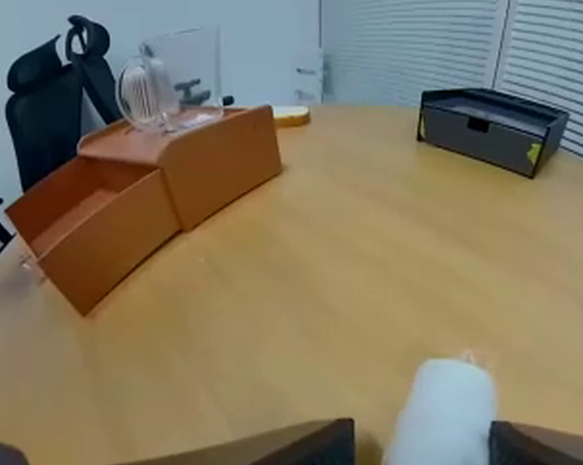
How do the small white roll at (437, 444) and the spot at pixel (364, 319) compare, which is closer to the camera? the small white roll at (437, 444)
Distance of the spot at pixel (566, 300) from the lens? about 142 millimeters
How far away does the spot at pixel (491, 39) sit from the point where this was shot? about 582 millimeters
What depth does the camera see the spot at pixel (562, 364) at? about 107 millimeters
How far is the spot at pixel (260, 293) from where the picture was taken? about 212 millimeters
How far away does the spot at pixel (364, 89) sit from the point where this was shot? about 1231 millimeters
